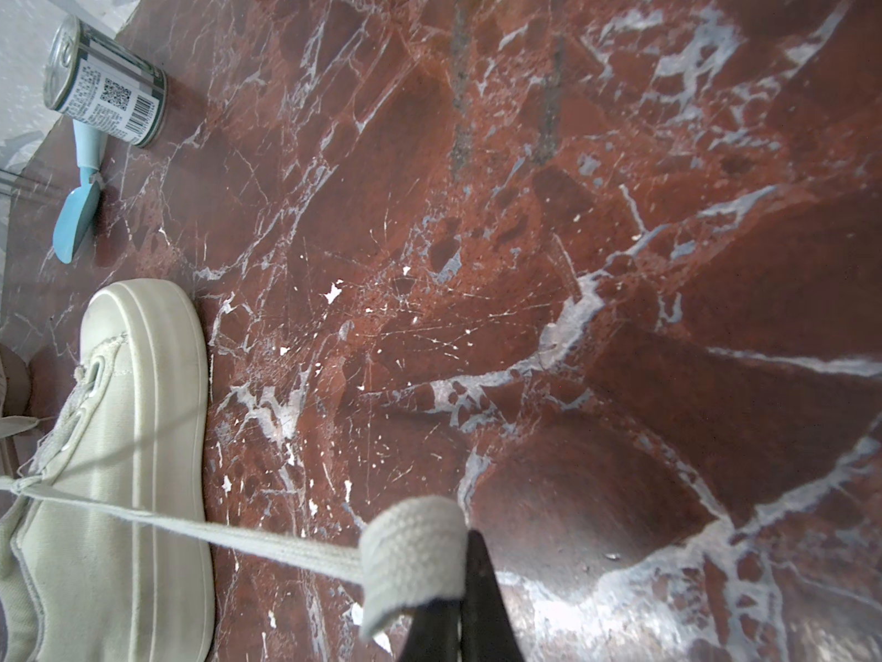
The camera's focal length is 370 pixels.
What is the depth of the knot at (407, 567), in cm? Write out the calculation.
Physical span ~ 2.2 cm
Opposite edges: (362, 568), (465, 567)
Span in the image = sqrt((465 - 362)**2 + (568 - 567)**2) = 103 px
Depth = focal length * physical span / span in the image = 370 * 2.2 / 103 = 7.9 cm
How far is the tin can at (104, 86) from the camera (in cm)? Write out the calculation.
Physical span ~ 7.0 cm
Opposite edges: (89, 123), (122, 46)
Span in the image = sqrt((122 - 89)**2 + (123 - 46)**2) = 84 px
Depth = focal length * physical span / span in the image = 370 * 7.0 / 84 = 30.8 cm
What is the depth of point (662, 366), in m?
0.13
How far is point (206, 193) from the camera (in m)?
0.30
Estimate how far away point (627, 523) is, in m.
0.13
